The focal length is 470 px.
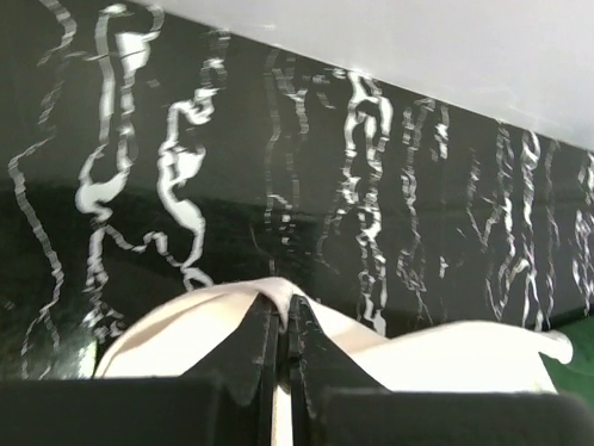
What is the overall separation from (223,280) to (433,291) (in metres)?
0.181

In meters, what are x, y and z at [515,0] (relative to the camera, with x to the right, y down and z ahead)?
(0.106, -0.108, 0.230)

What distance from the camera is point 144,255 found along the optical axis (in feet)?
0.773

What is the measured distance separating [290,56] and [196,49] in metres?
0.063

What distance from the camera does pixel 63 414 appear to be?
0.032 metres

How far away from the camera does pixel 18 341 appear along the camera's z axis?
0.202 meters

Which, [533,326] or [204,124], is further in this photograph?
[533,326]

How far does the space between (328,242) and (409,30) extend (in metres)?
0.134

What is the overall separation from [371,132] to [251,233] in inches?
4.72

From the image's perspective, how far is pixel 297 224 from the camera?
0.954ft

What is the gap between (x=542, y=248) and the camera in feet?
1.503

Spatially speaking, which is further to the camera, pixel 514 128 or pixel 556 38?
pixel 514 128

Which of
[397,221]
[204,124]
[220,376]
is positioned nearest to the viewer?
[220,376]

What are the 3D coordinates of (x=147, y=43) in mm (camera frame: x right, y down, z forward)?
(-77, -92, 241)

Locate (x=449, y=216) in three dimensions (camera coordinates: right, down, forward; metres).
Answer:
(0.122, -0.005, 0.376)

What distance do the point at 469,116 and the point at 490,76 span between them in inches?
2.82

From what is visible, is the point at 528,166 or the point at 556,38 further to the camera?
the point at 528,166

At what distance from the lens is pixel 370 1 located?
0.774 feet

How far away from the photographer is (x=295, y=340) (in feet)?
0.333

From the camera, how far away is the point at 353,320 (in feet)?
1.027

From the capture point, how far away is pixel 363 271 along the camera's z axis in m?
0.321

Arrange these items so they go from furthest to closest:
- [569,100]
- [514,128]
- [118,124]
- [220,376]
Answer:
1. [514,128]
2. [569,100]
3. [118,124]
4. [220,376]

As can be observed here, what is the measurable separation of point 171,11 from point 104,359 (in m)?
0.182
